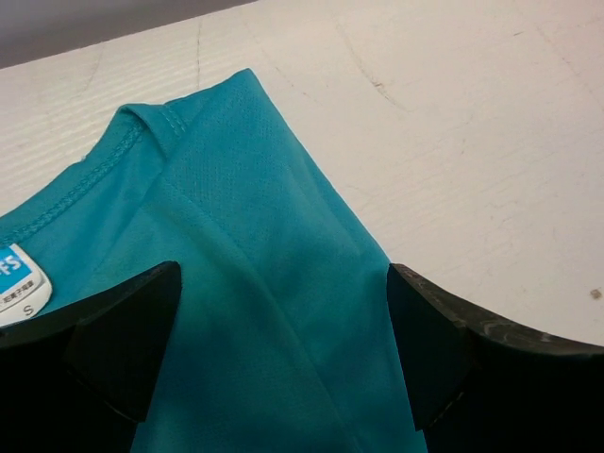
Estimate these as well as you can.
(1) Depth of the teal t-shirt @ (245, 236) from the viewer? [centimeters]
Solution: 14.7 cm.
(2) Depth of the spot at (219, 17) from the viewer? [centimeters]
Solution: 18.5 cm.
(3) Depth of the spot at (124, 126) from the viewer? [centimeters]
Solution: 16.2 cm.
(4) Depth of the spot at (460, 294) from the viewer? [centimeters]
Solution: 17.9 cm.
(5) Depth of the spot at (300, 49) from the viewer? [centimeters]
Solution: 18.9 cm.
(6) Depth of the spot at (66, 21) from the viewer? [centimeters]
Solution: 16.3 cm.
